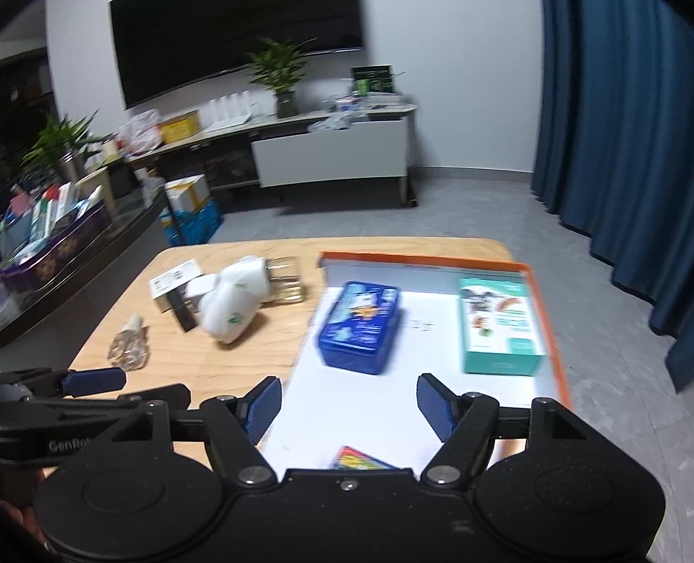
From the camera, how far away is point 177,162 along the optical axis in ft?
4.279

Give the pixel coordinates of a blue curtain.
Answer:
[615, 129]

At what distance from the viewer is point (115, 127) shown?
1.435 m

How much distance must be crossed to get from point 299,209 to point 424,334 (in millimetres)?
1294

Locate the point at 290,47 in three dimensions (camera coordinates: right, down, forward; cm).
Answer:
(-25.5, -110.7, 105.0)

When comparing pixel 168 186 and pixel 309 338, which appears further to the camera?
pixel 168 186

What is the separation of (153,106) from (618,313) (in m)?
2.442

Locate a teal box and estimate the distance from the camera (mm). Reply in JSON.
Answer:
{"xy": [498, 328], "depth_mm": 262}

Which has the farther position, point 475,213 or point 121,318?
point 475,213

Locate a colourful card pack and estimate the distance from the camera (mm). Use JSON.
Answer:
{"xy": [359, 461], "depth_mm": 202}

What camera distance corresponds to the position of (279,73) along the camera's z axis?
1.114 m

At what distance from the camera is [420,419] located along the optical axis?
242 millimetres

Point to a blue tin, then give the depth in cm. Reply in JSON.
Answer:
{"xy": [359, 325], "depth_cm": 28.2}

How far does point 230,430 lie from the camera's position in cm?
7.4

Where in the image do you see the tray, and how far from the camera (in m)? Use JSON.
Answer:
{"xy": [425, 259], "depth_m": 0.331}

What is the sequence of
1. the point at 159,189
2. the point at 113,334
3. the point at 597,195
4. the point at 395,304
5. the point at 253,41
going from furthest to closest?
the point at 253,41, the point at 597,195, the point at 159,189, the point at 113,334, the point at 395,304

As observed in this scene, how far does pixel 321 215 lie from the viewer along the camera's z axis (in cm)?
139.6

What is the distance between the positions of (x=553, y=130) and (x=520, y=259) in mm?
752

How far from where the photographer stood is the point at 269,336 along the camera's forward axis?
33.1cm

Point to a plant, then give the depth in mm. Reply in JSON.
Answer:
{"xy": [277, 73], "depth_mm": 1121}

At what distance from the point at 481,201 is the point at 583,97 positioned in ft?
2.423

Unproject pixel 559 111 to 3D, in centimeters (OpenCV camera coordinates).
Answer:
(94.1, -86.7, 102.3)

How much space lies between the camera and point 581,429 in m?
0.066
